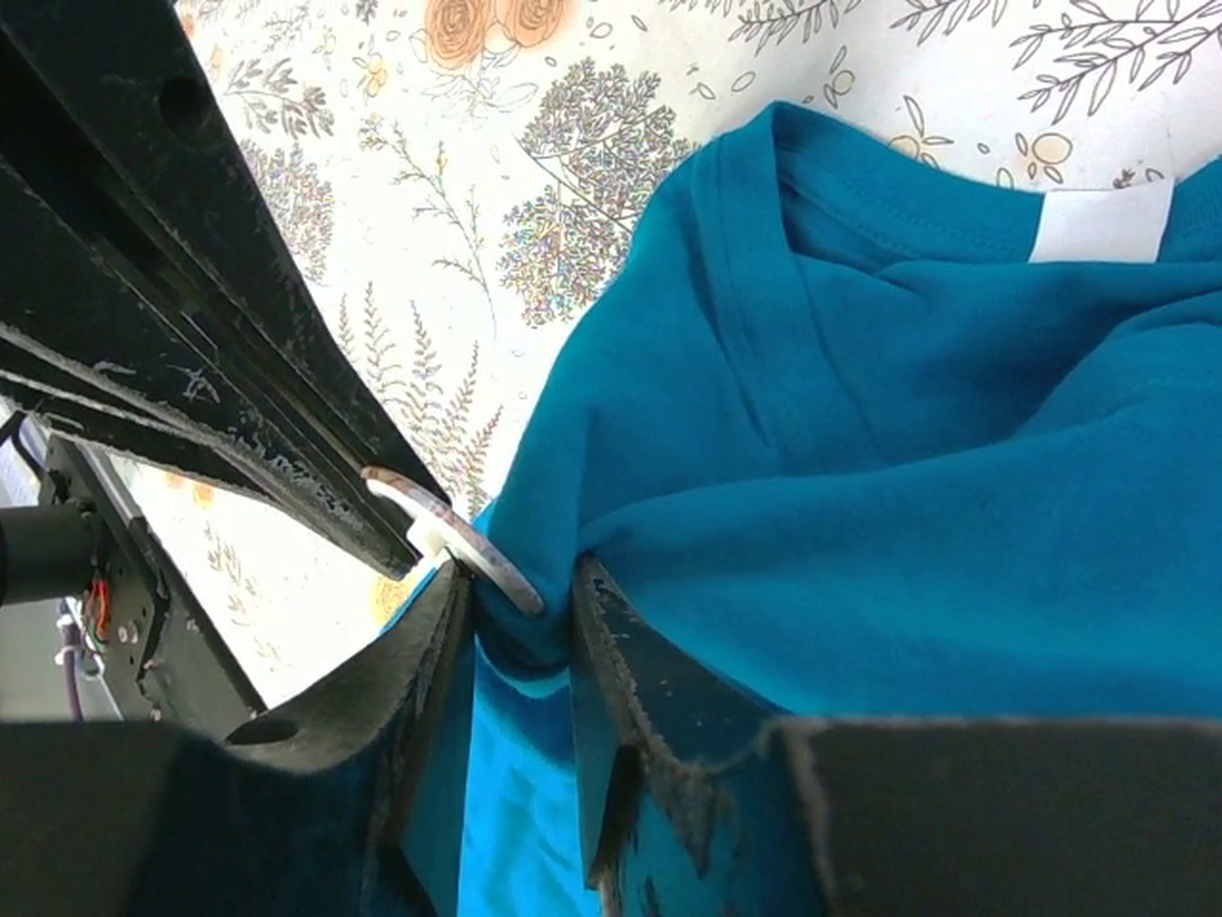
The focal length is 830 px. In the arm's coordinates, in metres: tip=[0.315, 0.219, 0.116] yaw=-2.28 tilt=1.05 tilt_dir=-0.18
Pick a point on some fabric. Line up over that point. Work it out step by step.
Fabric: at (927, 463)
Going straight down, the gripper lands at: (791, 523)
Offset right in the picture ≈ 0.052 m
Offset up in the picture ≈ 0.018 m
Picture right, in the arm's axes = (cos(yaw), sin(yaw)) = (cos(-2.28), sin(-2.28)) = (-0.651, -0.759)
Picture up, in the arm's axes = (-sin(yaw), cos(yaw)) = (0.759, -0.651)
Move = offset right * picture right + offset up * picture up = 0.052 * (-0.651, -0.759) + 0.018 * (0.759, -0.651) = (-0.020, -0.051) m
New position = tip + move = (0.315, 0.219) + (-0.020, -0.051) = (0.295, 0.168) m
Distance to move = sqrt((-0.020)^2 + (-0.051)^2) = 0.055 m
Lined up to begin with (within 0.02 m)? 0.055 >= 0.02, so no
